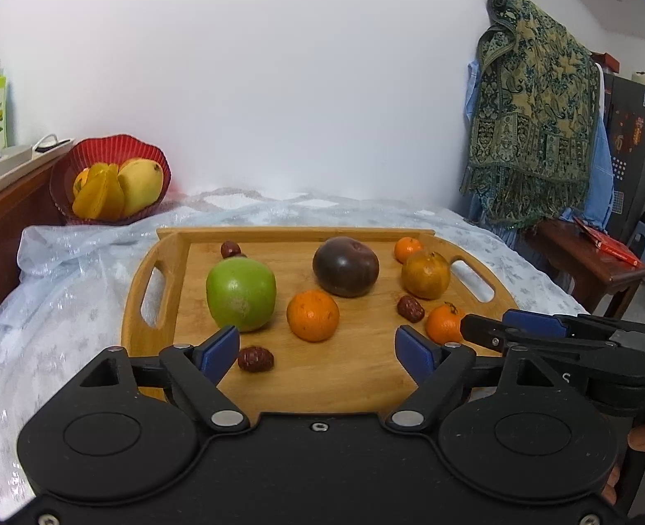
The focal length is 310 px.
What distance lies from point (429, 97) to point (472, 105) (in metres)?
0.123

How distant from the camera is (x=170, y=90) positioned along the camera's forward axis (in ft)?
1.596

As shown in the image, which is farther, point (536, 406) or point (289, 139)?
point (289, 139)

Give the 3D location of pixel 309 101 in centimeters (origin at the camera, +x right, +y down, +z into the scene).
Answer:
(-2.6, -33.5, 58.2)

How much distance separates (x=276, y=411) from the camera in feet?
0.618

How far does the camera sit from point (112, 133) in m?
0.486

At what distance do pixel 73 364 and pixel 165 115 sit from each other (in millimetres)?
511

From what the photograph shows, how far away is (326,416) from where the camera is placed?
0.064m

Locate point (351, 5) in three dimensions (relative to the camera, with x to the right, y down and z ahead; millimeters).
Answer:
(64, -539, 480)

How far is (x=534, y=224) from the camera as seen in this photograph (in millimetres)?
664

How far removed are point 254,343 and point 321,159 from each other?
0.515m

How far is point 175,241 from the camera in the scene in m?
0.319

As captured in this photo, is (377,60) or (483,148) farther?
(483,148)

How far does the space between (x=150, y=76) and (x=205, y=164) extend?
230 mm

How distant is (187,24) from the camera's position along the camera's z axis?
421mm

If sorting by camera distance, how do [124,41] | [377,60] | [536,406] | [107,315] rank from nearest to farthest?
[536,406] → [107,315] → [124,41] → [377,60]

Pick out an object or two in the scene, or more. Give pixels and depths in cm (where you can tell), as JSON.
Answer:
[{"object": "orange", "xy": [312, 315], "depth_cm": 23.3}, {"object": "small tangerine", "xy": [407, 250]}, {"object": "starfruit", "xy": [97, 196], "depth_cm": 33.7}, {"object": "mango", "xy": [140, 185], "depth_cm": 38.7}, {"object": "green apple", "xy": [240, 293], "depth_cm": 21.7}, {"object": "wooden tray", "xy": [172, 258], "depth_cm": 29.6}]

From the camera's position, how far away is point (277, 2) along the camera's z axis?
0.444 meters
